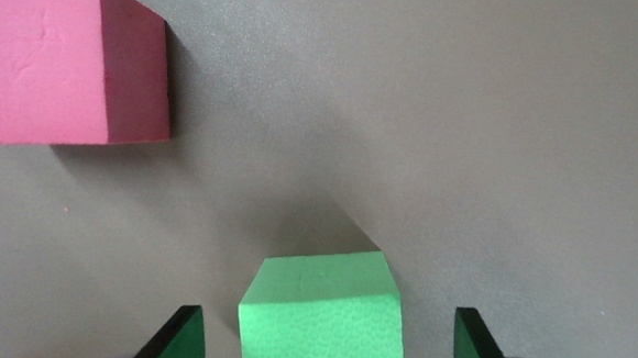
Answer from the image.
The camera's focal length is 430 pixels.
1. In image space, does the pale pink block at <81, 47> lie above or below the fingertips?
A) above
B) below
A
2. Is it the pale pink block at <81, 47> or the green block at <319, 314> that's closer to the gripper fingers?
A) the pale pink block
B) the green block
B
